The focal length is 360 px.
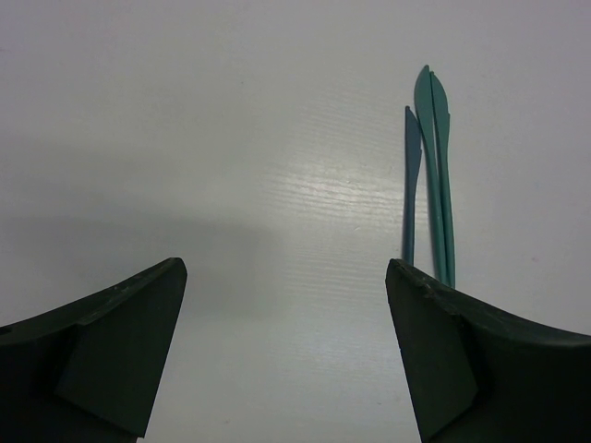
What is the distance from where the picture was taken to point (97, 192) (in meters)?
0.261

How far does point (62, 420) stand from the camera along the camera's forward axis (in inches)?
2.92

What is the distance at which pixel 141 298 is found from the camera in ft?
0.361

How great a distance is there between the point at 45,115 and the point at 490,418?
0.305 meters

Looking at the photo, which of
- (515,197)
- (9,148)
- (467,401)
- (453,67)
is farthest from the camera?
(515,197)

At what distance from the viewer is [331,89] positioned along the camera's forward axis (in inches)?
11.20

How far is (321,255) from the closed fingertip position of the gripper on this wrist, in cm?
14.8

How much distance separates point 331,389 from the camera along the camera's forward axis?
307mm

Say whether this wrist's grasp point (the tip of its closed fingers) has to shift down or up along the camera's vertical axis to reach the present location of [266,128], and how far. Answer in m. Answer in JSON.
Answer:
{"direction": "up", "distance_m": 0.092}

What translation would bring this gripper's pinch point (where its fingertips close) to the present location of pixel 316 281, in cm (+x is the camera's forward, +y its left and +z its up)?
(14.6, -2.1, -2.8)

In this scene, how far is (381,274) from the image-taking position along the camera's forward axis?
0.305 metres

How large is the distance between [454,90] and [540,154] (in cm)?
10.2

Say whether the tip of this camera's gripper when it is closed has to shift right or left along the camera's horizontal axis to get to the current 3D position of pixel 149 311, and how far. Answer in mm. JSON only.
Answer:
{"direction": "left", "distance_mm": 42}

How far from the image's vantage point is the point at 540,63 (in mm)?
314

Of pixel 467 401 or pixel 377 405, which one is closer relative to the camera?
pixel 467 401

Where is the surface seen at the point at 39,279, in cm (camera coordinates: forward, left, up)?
(26.0, 18.8, -3.8)

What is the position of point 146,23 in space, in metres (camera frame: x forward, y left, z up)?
(0.258, 0.109, 0.147)

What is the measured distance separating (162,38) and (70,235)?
0.159 m

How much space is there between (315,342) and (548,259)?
9.13 inches

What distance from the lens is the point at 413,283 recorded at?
0.117 m

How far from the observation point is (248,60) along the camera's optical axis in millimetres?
272

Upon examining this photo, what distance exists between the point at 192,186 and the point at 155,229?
0.042 m

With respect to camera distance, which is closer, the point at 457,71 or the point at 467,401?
the point at 467,401

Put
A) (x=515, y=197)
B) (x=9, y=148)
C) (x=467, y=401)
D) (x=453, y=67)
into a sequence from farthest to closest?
(x=515, y=197) → (x=453, y=67) → (x=9, y=148) → (x=467, y=401)

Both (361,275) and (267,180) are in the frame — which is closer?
(267,180)

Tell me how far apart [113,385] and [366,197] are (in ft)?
0.782

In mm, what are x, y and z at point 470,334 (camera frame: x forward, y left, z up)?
(79, -38, -24)
